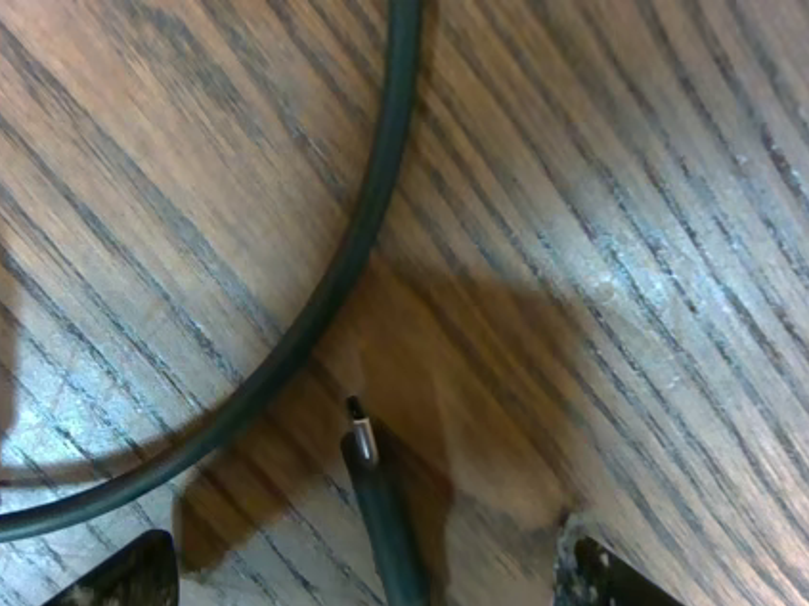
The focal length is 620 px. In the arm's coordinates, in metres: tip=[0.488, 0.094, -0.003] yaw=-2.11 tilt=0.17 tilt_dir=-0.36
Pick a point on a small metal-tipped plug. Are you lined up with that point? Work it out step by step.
Small metal-tipped plug: at (360, 438)
Where the gripper would land: (364, 562)
Offset right in the picture ≈ -0.001 m
Offset up in the picture ≈ 0.021 m
Picture right, in the arm's axes = (cos(yaw), sin(yaw)) = (cos(-2.11), sin(-2.11)) = (-0.513, -0.858)
Picture up, in the arm's axes = (-sin(yaw), cos(yaw)) = (0.858, -0.513)
Move = offset right × picture right + offset up × picture up = -0.001 × (-0.513, -0.858) + 0.021 × (0.858, -0.513) = (0.019, -0.010) m
New position = tip + move = (0.488, 0.094) + (0.019, -0.010) = (0.507, 0.084) m
Length of the move = √(0.019² + (-0.010)²) = 0.021 m
Lined up (within 0.02 m)? 0.021 ≥ 0.02, so no
